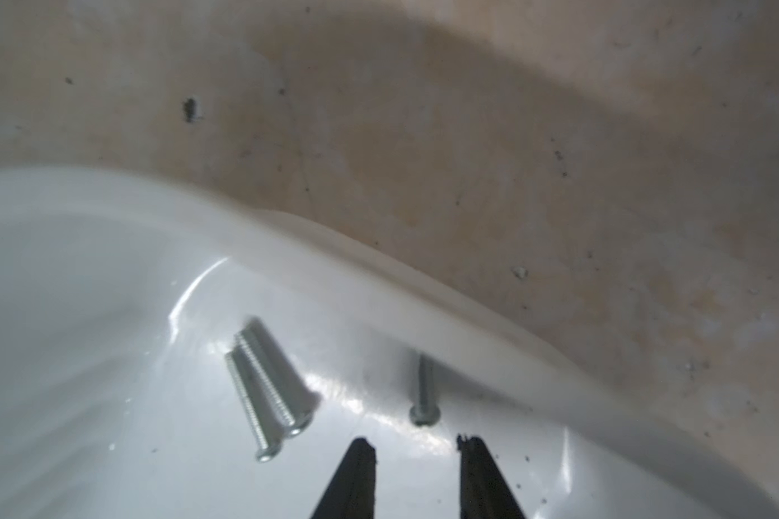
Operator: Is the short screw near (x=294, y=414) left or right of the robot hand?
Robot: left
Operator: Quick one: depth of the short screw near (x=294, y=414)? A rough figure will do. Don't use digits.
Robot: twelve centimetres
